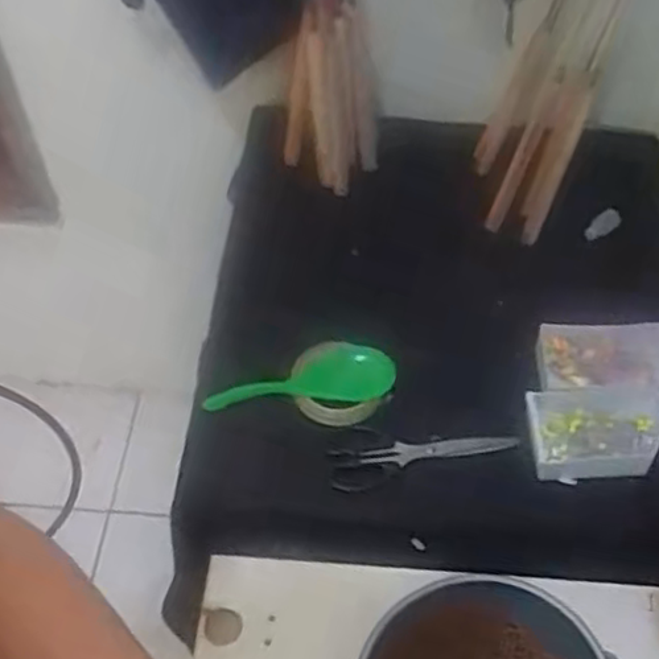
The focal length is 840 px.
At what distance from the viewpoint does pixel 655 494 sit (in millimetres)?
770

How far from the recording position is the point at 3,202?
1392mm

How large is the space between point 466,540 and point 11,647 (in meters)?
0.496

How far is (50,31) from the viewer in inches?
43.83

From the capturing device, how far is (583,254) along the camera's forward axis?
1.034 m

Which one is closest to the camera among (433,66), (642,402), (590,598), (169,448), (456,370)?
(590,598)

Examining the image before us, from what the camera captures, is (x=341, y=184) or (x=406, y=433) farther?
(x=341, y=184)

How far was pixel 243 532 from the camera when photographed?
2.716ft

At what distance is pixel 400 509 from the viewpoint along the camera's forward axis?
80.3 cm

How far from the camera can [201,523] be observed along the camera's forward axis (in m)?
0.834

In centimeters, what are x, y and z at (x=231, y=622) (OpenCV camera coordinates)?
(-8.8, 26.6, 73.5)

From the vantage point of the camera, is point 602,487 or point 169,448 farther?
point 169,448

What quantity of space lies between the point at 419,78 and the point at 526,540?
72.1cm

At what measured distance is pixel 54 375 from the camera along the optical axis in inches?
65.75

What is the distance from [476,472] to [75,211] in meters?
0.810

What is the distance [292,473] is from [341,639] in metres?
0.175

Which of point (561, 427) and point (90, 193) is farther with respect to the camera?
point (90, 193)

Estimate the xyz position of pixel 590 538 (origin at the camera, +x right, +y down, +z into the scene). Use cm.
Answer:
(25.3, 20.2, 77.9)

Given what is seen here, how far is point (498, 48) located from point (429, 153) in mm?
147

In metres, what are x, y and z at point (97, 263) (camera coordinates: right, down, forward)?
(-0.370, -0.097, 1.408)

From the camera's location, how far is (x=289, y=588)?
2.450 feet

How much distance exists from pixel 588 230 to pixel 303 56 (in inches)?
15.41

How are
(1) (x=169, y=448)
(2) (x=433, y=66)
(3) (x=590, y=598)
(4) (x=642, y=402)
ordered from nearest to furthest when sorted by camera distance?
1. (3) (x=590, y=598)
2. (4) (x=642, y=402)
3. (2) (x=433, y=66)
4. (1) (x=169, y=448)
